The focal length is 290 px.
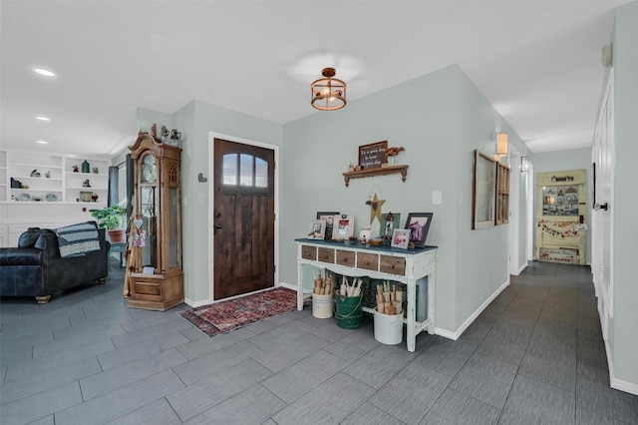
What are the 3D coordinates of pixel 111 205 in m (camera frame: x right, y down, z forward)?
(-5.07, -0.18, 7.00)

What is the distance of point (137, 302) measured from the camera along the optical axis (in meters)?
3.38

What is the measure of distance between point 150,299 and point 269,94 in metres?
2.76

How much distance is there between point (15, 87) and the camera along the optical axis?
10.2ft

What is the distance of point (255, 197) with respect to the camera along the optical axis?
13.1 ft

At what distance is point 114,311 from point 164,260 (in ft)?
2.57

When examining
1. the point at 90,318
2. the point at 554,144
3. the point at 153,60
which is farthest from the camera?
the point at 554,144

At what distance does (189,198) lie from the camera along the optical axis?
3475mm

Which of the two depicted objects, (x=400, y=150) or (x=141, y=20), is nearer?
(x=141, y=20)

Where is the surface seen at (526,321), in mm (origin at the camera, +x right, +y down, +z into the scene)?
(2154, 1131, 2973)

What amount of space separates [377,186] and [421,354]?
1670 mm

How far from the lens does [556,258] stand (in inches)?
241

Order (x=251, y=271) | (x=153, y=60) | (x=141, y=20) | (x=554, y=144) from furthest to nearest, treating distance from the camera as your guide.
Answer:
(x=554, y=144) → (x=251, y=271) → (x=153, y=60) → (x=141, y=20)

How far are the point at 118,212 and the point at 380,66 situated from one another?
19.3ft

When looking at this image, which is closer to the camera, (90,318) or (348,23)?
(348,23)

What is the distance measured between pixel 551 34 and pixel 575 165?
5241 mm

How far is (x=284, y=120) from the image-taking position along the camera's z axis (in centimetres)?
412

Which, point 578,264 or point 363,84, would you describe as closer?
point 363,84

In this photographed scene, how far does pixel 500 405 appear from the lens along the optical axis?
1720 millimetres

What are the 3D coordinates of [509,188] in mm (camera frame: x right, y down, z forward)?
(2982, -381, 4480)

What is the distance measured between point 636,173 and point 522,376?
151 centimetres

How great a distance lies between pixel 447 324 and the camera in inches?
104

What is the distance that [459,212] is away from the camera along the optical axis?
2.66 metres
